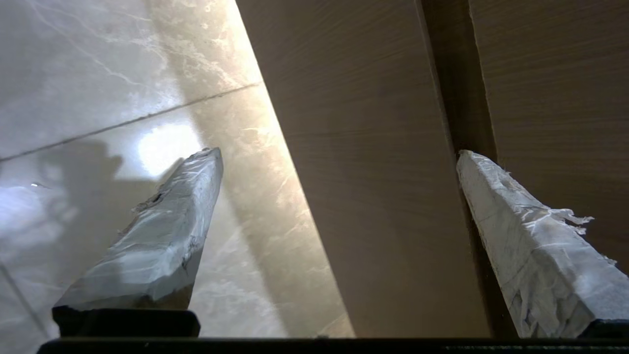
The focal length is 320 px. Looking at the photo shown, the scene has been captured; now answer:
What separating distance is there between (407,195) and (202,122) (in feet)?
1.425

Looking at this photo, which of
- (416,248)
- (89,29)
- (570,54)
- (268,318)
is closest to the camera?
(570,54)

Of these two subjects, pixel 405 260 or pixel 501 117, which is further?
pixel 405 260

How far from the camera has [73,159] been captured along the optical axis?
487mm

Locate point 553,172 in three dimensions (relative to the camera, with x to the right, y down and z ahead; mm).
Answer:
(124, -3, 164)

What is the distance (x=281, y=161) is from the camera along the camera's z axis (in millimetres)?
659

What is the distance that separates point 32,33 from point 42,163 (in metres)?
0.188

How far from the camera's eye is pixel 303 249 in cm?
69.5

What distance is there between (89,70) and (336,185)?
0.433 meters

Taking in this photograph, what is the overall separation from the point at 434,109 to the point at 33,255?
0.585m

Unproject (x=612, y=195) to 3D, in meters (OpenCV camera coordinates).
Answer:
(0.138, 0.008, 0.146)

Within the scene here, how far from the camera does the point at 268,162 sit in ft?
2.114

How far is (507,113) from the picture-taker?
0.561 feet

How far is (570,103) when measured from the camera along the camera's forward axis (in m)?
0.144

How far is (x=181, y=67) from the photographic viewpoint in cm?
55.4

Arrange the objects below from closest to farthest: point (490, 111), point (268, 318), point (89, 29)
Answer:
point (490, 111) → point (89, 29) → point (268, 318)

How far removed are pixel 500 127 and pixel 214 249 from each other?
0.540 m

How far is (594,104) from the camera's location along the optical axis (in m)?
0.137

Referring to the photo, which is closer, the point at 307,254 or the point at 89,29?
the point at 89,29

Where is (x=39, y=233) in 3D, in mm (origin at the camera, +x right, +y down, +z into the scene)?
(-413, 82, 473)

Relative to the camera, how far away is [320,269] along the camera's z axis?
72.0 centimetres

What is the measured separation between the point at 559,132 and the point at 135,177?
564 mm

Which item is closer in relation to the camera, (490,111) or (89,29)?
(490,111)
